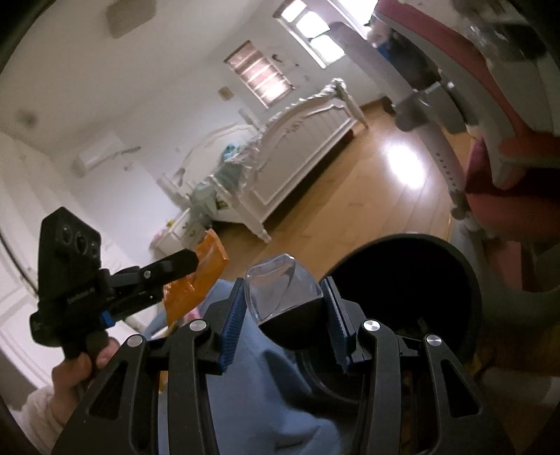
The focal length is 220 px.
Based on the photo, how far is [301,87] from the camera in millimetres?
3254

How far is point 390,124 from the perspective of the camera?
74.79 inches

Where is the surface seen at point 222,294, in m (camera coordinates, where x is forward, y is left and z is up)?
(0.332, 0.096, -0.099)

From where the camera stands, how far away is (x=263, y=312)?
107mm

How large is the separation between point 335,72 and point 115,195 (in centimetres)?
380.2

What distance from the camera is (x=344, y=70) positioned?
259.7 centimetres

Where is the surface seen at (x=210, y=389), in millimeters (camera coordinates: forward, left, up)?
(182, 77, -170)

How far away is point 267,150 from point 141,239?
2.03 metres

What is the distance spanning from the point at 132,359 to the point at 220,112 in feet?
13.47

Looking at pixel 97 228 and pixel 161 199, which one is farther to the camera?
pixel 161 199

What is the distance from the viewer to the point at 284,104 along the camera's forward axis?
355.9 cm

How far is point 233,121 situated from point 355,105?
2.24 meters

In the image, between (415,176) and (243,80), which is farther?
(243,80)

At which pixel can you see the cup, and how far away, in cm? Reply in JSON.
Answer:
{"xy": [284, 291], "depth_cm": 11.4}

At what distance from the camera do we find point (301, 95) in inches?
132.50

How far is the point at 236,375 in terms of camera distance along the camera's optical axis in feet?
0.61

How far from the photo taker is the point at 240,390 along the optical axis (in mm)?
172

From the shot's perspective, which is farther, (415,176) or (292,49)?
(292,49)
